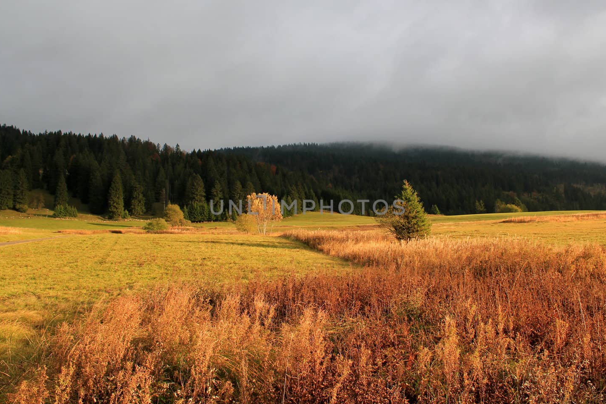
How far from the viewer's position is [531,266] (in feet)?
29.3

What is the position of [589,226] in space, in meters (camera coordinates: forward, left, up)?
(36.03, -31.23, -2.76)

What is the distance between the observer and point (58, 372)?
3.76 meters

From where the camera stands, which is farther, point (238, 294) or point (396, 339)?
point (238, 294)

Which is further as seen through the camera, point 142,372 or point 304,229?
point 304,229

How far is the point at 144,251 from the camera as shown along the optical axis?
20.3 meters

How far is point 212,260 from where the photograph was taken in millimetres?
16275

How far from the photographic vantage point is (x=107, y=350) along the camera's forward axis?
151 inches

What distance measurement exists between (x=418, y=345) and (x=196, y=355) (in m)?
2.73

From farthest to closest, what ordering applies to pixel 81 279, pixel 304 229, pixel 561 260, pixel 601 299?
pixel 304 229, pixel 81 279, pixel 561 260, pixel 601 299

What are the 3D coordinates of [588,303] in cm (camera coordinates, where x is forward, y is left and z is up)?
(555, -481, -172)

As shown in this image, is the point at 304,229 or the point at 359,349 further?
the point at 304,229

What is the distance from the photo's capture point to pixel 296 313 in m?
6.03

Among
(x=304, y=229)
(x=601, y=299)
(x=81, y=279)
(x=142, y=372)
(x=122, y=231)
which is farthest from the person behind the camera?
(x=122, y=231)

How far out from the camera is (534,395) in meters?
3.00

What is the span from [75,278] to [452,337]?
513 inches

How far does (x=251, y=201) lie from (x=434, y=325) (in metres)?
54.8

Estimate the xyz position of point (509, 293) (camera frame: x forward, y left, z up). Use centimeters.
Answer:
(590, -368, -165)

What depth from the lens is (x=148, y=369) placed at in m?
3.50

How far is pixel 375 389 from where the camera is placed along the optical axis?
3.12 metres

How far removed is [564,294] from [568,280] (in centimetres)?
159

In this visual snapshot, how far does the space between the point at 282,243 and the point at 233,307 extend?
24.4m

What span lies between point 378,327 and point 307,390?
1.94 m
